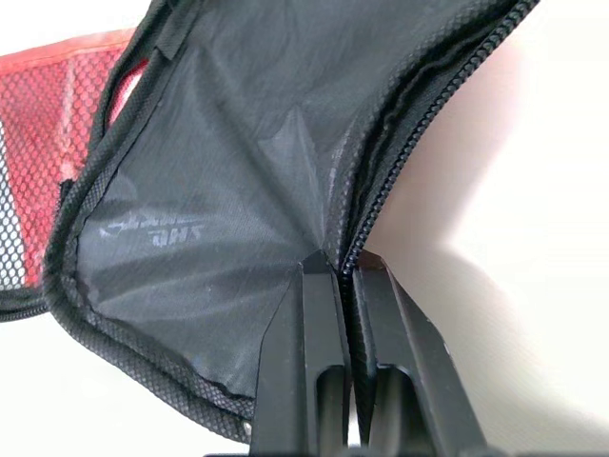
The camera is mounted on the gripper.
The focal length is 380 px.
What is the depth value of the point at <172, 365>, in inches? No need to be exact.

~4 inches

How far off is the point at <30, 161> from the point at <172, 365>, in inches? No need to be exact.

~5 inches

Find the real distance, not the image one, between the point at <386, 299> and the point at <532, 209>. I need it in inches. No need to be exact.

~2 inches

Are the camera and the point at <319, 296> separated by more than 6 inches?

No

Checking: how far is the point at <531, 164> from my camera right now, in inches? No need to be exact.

~4 inches

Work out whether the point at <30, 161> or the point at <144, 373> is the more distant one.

The point at <30, 161>

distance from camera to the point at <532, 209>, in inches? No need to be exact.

~4 inches

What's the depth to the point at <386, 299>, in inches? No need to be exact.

~3 inches

